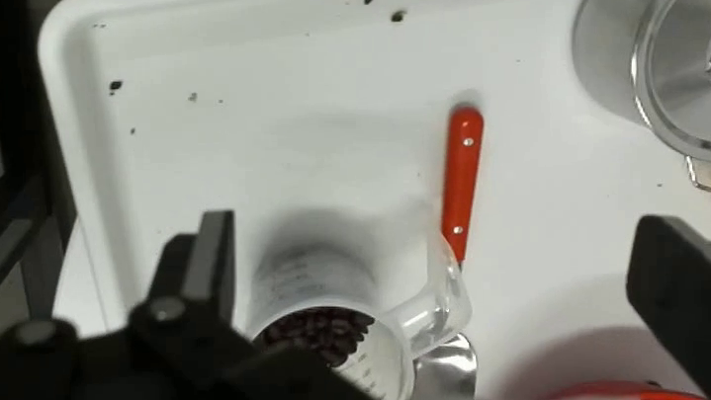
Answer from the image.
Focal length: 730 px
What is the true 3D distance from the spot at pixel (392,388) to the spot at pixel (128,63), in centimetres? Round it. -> 21 cm
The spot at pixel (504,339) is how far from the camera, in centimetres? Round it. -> 46 cm
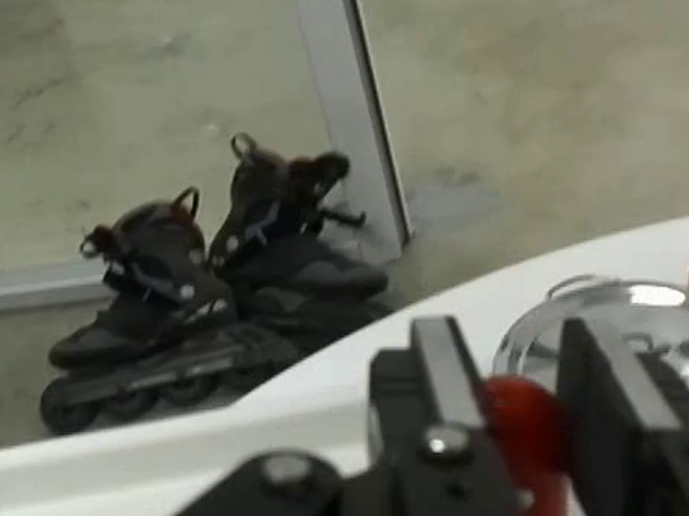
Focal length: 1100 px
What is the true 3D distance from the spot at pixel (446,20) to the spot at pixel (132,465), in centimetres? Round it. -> 185 cm
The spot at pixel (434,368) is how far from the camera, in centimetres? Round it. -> 15 cm
